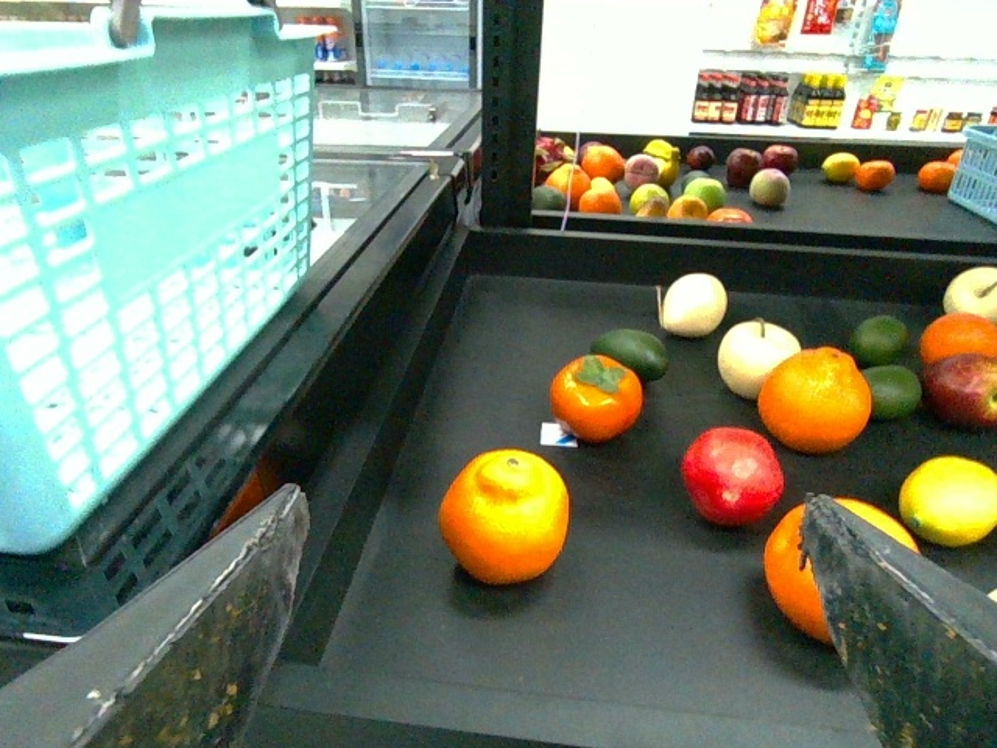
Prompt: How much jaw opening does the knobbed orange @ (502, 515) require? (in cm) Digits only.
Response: 10.0

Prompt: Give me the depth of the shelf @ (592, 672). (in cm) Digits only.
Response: 42.5

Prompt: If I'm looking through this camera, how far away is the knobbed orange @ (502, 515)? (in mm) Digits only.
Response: 453

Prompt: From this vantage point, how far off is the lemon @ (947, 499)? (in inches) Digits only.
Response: 19.7

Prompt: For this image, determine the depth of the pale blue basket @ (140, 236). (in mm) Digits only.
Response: 284

